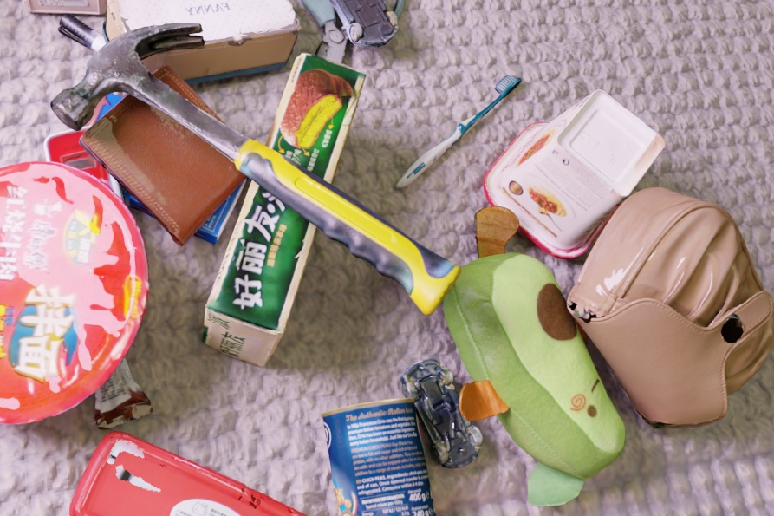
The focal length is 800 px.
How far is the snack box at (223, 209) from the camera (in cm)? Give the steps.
Edges: (98, 112), (234, 208)
True size across the view ≈ 14.7 cm
Size in pixels = √((234 - 98)² + (208 - 112)²) = 166 px
Depth = focal length · true size / size in pixels = 800 · 14.7 / 166 = 70.8 cm
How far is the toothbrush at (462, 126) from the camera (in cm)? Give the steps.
Edges: (398, 189), (515, 76)
True size across the view ≈ 15.9 cm
Size in pixels = √((515 - 398)² + (189 - 76)²) = 163 px
Depth = focal length · true size / size in pixels = 800 · 15.9 / 163 = 78.0 cm
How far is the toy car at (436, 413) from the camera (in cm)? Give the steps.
Edges: (417, 362), (468, 464)
True size across the view ≈ 9.5 cm
Size in pixels = √((468 - 417)² + (464 - 362)²) = 114 px
Depth = focal length · true size / size in pixels = 800 · 9.5 / 114 = 66.7 cm
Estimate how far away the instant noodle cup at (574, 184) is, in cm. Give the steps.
Edges: (622, 105), (523, 232)
True size across the view ≈ 14.5 cm
Size in pixels = √((622 - 523)² + (232 - 105)²) = 161 px
Depth = focal length · true size / size in pixels = 800 · 14.5 / 161 = 72.0 cm
